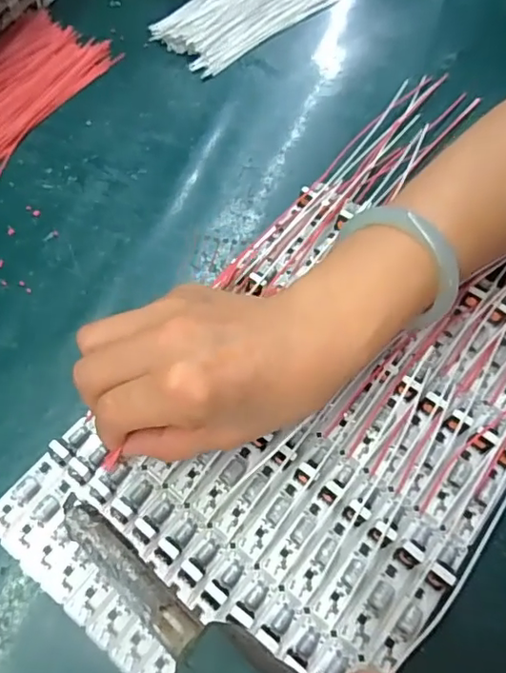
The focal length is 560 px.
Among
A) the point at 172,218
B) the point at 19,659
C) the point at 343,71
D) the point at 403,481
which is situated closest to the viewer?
the point at 19,659

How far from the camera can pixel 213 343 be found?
0.770 ft

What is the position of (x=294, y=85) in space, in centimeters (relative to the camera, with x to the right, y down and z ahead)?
(2.9, -19.5, 44.4)

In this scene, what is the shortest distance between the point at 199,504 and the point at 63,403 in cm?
9.3

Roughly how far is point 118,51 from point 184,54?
5.3cm

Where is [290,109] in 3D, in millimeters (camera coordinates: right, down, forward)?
(24, -170, 428)

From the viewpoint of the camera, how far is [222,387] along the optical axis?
0.751 ft

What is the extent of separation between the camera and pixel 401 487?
30.2cm

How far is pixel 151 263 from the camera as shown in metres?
0.349

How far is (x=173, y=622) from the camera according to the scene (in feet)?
0.567

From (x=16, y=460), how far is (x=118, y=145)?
9.23 inches

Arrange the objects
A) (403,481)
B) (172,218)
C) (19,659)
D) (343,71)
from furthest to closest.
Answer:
(343,71) > (172,218) > (403,481) > (19,659)

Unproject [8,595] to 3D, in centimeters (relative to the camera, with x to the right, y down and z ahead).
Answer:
(-11.8, 12.4, 25.2)

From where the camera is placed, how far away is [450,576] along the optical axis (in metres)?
0.273

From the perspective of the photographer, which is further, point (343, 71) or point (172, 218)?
point (343, 71)

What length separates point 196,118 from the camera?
16.48 inches

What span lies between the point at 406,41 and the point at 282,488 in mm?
386

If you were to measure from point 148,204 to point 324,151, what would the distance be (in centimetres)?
13.3

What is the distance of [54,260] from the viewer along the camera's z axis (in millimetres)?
342

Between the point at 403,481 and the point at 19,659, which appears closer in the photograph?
the point at 19,659

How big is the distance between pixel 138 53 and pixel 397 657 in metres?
0.443

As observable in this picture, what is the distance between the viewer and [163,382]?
224 millimetres
